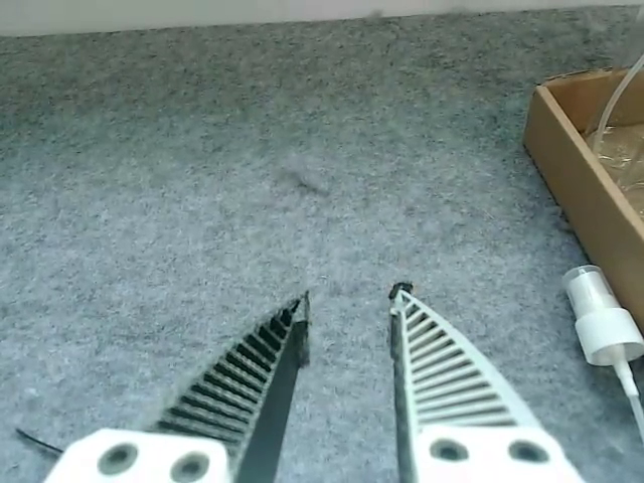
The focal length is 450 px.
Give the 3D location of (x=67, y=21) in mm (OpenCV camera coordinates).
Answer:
(-230, -199, 411)

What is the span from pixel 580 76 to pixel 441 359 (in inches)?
8.65

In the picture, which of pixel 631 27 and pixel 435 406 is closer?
pixel 435 406

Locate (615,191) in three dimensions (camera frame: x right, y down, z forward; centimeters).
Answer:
(12.9, -2.2, 20.0)

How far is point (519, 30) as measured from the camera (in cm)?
34.5

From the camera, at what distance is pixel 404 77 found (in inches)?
12.92

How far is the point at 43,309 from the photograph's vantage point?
24.8 centimetres

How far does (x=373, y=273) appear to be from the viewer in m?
0.237

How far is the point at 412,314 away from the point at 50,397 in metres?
0.191

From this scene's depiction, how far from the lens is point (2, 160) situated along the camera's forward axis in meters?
0.326

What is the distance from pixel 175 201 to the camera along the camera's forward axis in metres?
0.284

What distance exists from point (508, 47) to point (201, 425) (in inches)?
13.51

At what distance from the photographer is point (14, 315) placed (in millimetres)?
248

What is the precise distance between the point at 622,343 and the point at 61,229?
11.86 inches

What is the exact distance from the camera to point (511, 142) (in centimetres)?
28.0

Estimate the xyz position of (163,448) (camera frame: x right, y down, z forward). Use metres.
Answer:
(-0.026, 0.034, 0.076)

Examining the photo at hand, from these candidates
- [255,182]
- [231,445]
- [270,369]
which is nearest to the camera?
[231,445]

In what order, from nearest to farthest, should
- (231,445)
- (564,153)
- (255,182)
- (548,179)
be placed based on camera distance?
(231,445)
(564,153)
(548,179)
(255,182)

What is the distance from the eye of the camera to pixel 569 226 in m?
0.241

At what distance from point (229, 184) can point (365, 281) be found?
0.365 ft

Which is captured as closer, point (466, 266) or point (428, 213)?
point (466, 266)

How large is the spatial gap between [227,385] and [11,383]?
0.188m

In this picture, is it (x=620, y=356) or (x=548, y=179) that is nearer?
(x=620, y=356)
